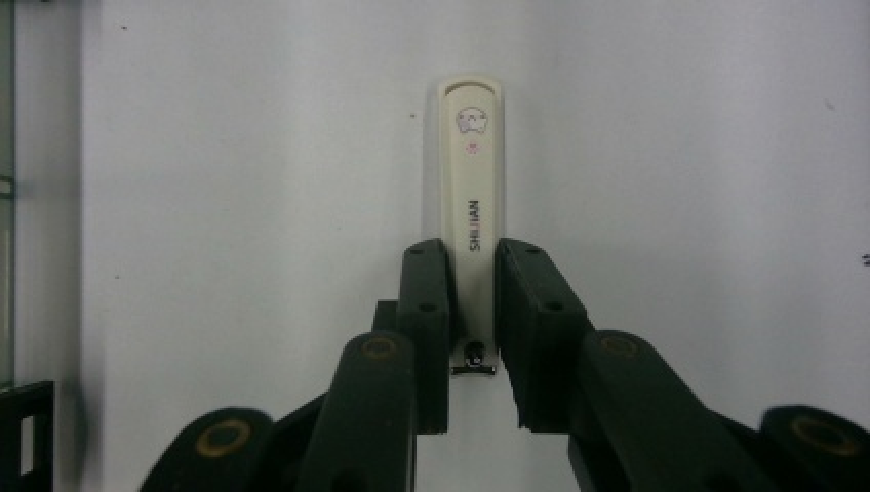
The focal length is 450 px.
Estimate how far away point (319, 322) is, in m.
0.110
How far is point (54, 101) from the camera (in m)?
0.109
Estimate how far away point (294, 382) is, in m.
0.109
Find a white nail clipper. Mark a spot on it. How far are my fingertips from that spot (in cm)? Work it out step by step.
Where the fingertips would meet: at (473, 276), depth ≈ 11.4 cm
White nail clipper: at (468, 95), depth ≈ 9.3 cm
Forward = object depth − fingertip depth = 9.3 − 11.4 = -2.1 cm
Right of the fingertips ≈ -0.3 cm
Down from the fingertips ≈ -3.9 cm
Distance = √(forward² + right² + down²) = √((-2.1)² + (-0.3)² + (-3.9)²) = 4.4 cm
